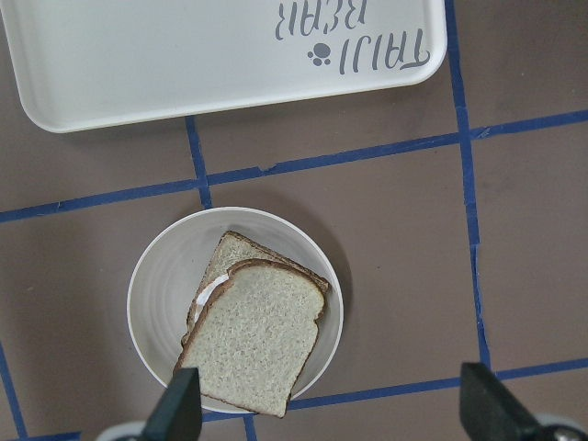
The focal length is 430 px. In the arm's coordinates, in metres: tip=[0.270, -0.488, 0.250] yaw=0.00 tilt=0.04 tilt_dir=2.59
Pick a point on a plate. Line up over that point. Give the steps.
Plate: pixel (168, 273)
Where the gripper would land: (317, 260)
Gap right in the picture ≈ -0.143 m
Gap up in the picture ≈ -0.012 m
Picture right, in the arm's axes = (cos(yaw), sin(yaw)) = (cos(0.00), sin(0.00)) = (1.000, 0.000)
Picture up, in the arm's axes = (-sin(yaw), cos(yaw)) = (0.000, 1.000)
Move = gap right * picture right + gap up * picture up = -0.143 * (1.000, 0.000) + (-0.012) * (0.000, 1.000) = (-0.143, -0.012) m
New position = tip + move = (0.270, -0.488) + (-0.143, -0.012) = (0.127, -0.500) m
Length of the move = sqrt((-0.143)^2 + (-0.012)^2) = 0.144 m
Lined up before the move (within 0.02 m)? 0.144 >= 0.02, so no
